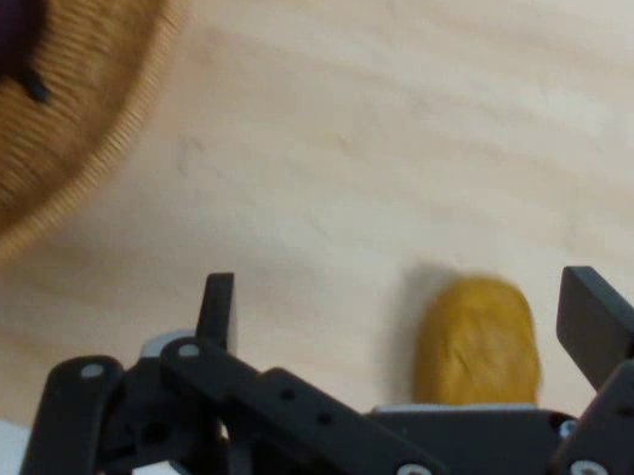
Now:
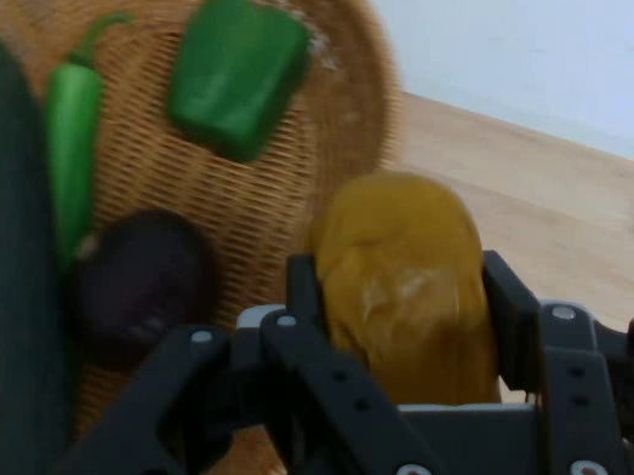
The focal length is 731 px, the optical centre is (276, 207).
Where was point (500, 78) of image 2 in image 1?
out of view
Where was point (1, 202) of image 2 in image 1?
out of view
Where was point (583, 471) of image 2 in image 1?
on the gripper
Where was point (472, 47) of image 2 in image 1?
out of view
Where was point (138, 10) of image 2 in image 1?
out of view
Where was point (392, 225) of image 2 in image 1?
out of view
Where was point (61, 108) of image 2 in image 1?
out of view
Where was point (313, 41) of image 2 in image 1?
out of view
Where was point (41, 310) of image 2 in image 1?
out of view
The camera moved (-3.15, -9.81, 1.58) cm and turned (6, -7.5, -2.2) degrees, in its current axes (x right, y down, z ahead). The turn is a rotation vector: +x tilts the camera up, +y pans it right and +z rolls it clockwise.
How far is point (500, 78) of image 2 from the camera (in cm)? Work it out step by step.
Match in image 1: out of view, so can't triangulate
Depth ~ 44.6 cm
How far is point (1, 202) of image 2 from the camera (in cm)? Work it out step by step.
Match in image 1: out of view, so can't triangulate
Depth ~ 35.7 cm
